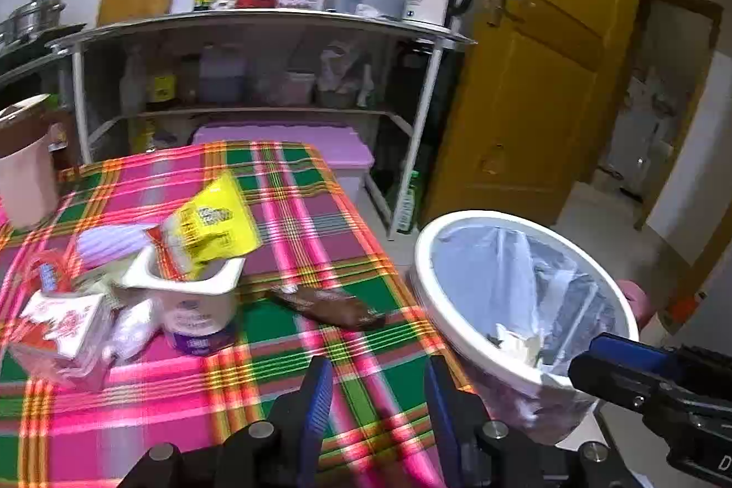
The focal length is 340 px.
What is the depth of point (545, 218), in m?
1.527
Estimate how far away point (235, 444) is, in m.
0.069
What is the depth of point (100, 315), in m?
0.151
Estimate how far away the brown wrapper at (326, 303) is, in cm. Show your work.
Real size ≈ 2.3 cm
Endpoints: (322, 322), (330, 289)
Size in the image = √((330 - 322)² + (322 - 289)²) = 34 px
Depth = focal length · real size / size in the image = 340 · 2.3 / 34 = 23.0 cm
